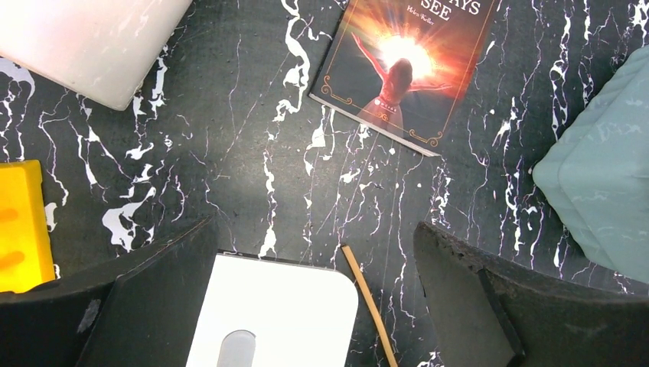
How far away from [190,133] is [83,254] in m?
0.13

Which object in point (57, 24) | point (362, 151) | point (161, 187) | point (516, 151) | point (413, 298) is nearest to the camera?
point (57, 24)

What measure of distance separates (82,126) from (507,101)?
42.8 centimetres

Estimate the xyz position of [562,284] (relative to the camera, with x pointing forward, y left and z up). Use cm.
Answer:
(8.0, -5.9, -2.4)

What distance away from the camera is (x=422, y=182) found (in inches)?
13.97

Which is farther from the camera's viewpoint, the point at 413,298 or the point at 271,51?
the point at 413,298

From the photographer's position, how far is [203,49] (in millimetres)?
284

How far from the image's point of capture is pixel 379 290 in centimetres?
34.8

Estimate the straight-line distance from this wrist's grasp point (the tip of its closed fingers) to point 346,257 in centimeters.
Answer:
19.1

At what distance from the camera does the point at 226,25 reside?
11.35 inches

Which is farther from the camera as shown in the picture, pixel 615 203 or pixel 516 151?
pixel 516 151

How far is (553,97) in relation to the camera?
401mm

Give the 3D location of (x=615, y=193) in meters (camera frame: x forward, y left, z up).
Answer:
(0.298, -0.271, -0.006)

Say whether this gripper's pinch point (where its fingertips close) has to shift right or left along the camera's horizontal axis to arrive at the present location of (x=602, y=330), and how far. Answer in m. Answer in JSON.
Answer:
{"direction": "right", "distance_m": 0.046}

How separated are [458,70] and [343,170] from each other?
158mm

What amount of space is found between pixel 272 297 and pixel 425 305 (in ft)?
0.57

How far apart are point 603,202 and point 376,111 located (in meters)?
0.24

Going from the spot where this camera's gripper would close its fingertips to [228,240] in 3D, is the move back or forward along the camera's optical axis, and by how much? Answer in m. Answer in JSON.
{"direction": "forward", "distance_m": 0.151}

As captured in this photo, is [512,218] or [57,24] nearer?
[57,24]

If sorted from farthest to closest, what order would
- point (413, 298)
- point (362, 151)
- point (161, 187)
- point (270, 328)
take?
point (413, 298)
point (362, 151)
point (270, 328)
point (161, 187)

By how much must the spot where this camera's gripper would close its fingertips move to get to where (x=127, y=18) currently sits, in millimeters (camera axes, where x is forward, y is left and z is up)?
(2, 86, 96)

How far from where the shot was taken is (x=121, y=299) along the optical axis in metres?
0.08

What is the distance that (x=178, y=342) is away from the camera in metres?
0.11

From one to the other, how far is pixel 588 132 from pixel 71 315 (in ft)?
1.52

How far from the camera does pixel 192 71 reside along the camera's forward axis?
0.927 feet

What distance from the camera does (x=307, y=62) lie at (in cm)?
31.1

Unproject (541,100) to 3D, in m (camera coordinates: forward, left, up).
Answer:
(0.395, -0.269, 0.104)
